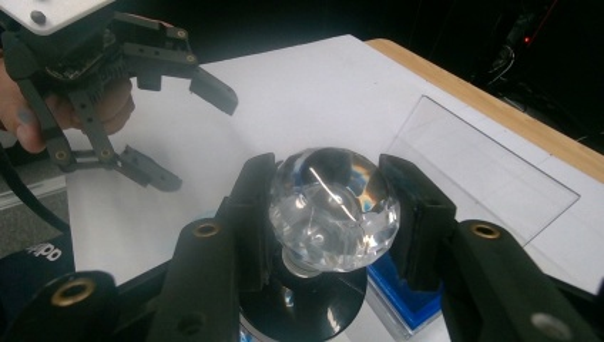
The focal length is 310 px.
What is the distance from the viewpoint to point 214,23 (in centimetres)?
104.0

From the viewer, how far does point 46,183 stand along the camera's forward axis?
107.5 centimetres

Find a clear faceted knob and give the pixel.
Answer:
[335, 207]

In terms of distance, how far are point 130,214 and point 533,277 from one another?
0.29 m

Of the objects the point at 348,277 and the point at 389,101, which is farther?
the point at 389,101

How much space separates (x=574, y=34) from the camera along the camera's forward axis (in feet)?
4.85

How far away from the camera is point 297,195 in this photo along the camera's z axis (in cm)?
8.1

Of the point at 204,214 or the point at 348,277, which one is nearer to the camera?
the point at 348,277

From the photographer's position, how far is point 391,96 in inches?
17.68

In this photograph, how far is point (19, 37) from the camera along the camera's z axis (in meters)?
0.18

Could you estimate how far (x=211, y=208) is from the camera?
0.29 m

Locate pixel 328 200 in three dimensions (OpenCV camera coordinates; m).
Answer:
(0.007, 0.007, 0.079)

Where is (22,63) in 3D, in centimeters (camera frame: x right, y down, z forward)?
(-16.2, -6.2, 17.9)

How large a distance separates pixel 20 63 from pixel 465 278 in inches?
9.58

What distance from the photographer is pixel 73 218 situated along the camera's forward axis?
269 millimetres

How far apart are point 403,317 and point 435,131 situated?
15.6cm

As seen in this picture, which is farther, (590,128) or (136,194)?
(590,128)

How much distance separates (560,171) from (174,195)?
0.43 m
